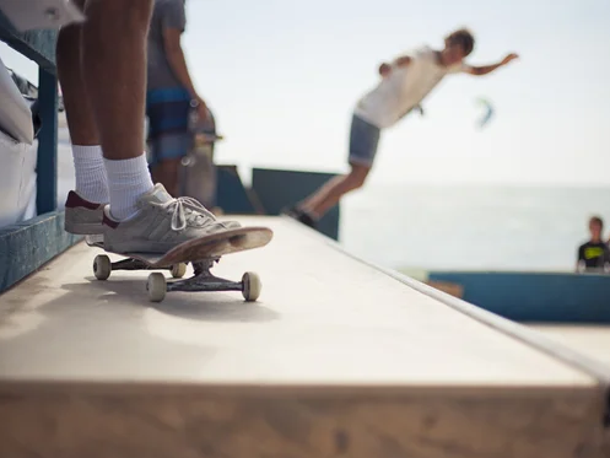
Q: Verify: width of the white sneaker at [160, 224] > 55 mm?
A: Yes
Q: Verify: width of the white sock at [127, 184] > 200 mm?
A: No
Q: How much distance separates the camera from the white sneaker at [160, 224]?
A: ~173 cm
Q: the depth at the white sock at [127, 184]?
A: ~176 cm
